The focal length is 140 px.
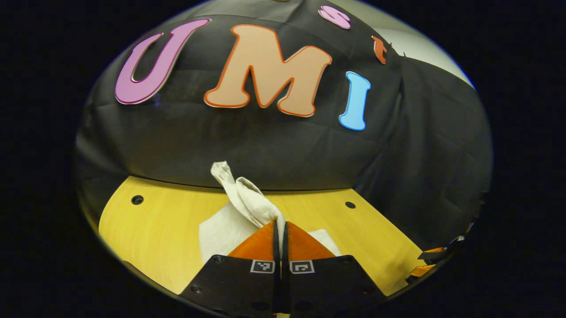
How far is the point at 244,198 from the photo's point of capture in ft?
0.526

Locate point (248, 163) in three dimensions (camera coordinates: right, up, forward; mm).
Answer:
(-102, -2, 416)

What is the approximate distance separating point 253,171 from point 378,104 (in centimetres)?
62.1

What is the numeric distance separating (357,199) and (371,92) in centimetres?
56.5

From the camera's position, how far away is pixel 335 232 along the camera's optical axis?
376mm

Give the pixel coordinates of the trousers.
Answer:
[216,234]

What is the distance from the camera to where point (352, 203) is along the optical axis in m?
0.559

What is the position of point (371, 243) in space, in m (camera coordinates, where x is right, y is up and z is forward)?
(0.301, -0.311, 0.332)

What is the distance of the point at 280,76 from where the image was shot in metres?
0.301

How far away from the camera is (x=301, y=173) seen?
51.0 cm

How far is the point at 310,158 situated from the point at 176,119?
1.438ft

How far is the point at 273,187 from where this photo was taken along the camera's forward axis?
0.504 meters

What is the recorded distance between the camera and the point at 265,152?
41.5 cm

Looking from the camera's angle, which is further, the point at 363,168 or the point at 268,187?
the point at 363,168

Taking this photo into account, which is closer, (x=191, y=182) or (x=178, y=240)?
(x=178, y=240)

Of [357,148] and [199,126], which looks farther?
[357,148]

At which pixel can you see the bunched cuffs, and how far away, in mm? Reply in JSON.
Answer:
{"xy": [247, 201], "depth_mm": 158}

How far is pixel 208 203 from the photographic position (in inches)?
15.12

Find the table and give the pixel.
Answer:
(154, 221)

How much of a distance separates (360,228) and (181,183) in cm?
64.9
